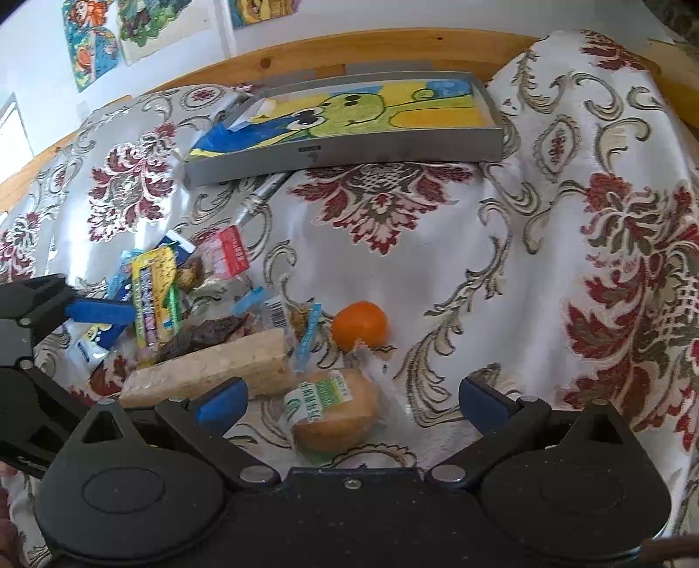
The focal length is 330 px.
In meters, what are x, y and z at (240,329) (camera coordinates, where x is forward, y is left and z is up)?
(0.236, 0.086, -0.022)

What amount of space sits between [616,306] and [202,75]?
679 millimetres

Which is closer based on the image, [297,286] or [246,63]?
[297,286]

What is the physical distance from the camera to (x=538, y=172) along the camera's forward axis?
24.8cm

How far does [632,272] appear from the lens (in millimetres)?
144

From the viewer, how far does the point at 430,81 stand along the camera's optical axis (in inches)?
16.18

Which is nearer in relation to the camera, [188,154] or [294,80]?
[188,154]

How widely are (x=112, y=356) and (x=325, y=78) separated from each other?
494 mm

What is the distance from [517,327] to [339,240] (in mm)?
157

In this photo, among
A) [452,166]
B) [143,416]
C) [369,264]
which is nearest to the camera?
[143,416]

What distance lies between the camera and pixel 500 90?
310mm

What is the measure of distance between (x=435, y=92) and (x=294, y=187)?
11.27 inches

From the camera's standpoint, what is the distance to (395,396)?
7.16 inches

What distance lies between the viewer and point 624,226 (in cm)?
15.2

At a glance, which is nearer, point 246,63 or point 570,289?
point 570,289

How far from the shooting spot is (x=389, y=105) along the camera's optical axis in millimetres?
396

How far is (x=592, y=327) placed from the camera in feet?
0.494

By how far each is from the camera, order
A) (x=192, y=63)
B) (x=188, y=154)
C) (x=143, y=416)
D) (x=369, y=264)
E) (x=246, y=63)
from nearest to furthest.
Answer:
(x=143, y=416) < (x=369, y=264) < (x=188, y=154) < (x=246, y=63) < (x=192, y=63)

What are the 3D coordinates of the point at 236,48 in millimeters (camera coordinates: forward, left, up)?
(461, 229, 490)

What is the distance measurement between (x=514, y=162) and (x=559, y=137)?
53mm

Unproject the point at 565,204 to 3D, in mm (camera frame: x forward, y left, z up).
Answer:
(188, -150, 68)

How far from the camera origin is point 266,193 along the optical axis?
0.314 m

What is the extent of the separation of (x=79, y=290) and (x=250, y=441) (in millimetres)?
290
